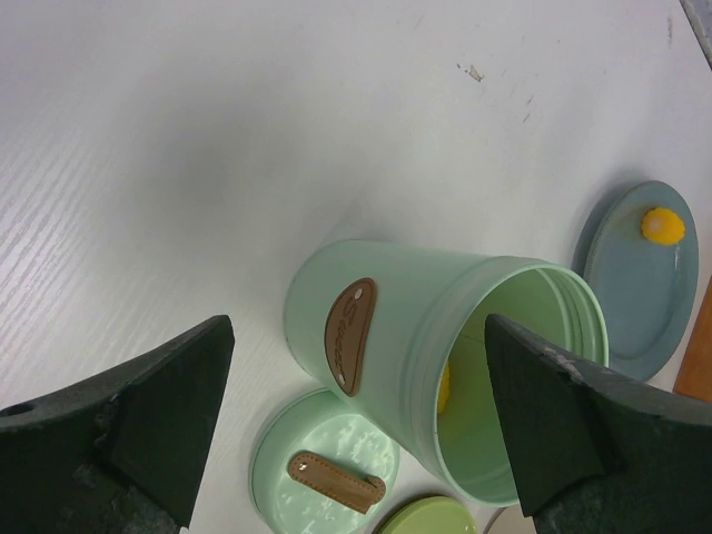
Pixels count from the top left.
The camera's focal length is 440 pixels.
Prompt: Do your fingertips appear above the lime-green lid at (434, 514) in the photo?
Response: Yes.

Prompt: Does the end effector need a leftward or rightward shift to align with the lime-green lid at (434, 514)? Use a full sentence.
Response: The lateral correction needed for the lime-green lid at (434, 514) is to the right.

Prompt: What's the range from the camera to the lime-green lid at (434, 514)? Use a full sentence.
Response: The camera's distance to the lime-green lid at (434, 514) comes out to 13.9 inches.

